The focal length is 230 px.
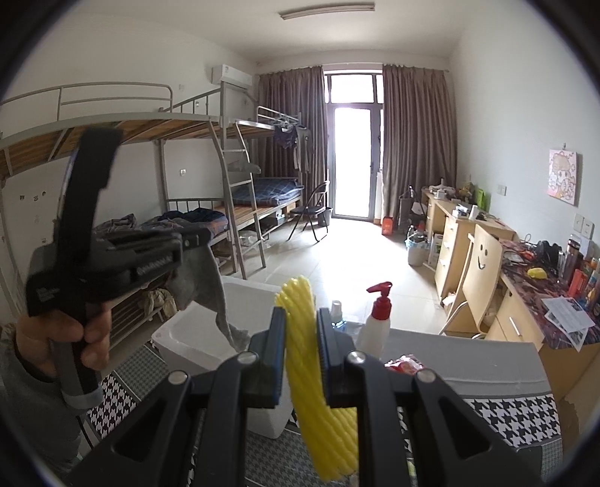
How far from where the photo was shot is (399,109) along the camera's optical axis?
8.977ft

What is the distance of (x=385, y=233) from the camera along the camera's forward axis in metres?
3.174

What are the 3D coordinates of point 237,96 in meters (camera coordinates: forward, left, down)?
(2.995, 1.034, -2.588)

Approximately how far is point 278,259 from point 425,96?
3.261m

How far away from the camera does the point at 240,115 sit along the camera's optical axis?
126.65 inches

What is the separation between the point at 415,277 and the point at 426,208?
113.6 centimetres

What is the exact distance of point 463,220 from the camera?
135.9cm

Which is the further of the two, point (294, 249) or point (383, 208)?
point (383, 208)

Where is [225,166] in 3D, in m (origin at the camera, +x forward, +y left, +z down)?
(1.671, 0.602, -0.714)

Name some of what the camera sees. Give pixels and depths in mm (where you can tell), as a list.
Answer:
- yellow foam net sleeve [319, 382]
- small blue bottle [338, 317]: 377 mm
- grey-and-houndstooth covered table [506, 408]
- grey sock [204, 289]: 227 mm
- white foam box [210, 333]: 336 mm
- red packet [405, 363]: 353 mm

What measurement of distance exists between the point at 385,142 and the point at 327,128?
95.6cm

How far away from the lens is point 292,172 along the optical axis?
3719 millimetres

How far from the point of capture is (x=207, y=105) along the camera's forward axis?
1.699 m

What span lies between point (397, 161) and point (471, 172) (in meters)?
1.200

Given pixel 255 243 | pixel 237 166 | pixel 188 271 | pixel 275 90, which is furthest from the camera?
pixel 275 90

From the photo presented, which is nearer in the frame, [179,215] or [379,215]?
[179,215]

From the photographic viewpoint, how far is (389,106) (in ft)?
9.137

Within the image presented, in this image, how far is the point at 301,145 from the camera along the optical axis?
10.614ft
